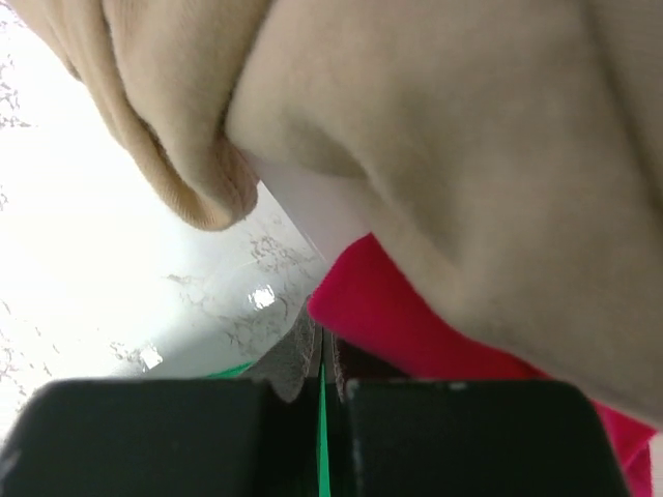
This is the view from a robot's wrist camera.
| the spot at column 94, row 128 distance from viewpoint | 0.206 metres |
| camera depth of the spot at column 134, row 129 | 0.087 metres |
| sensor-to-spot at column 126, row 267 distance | 0.218 metres |
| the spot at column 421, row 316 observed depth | 0.080 metres |
